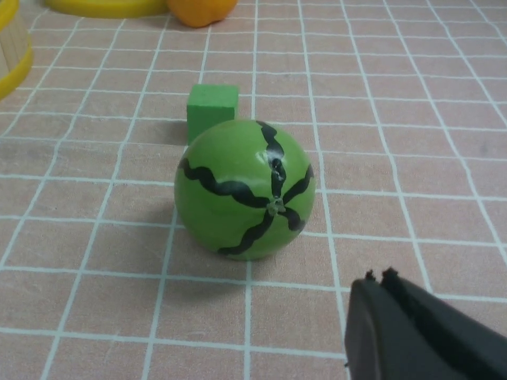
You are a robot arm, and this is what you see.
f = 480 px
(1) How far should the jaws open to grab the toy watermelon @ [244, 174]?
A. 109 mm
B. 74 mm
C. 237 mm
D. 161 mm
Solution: B. 74 mm
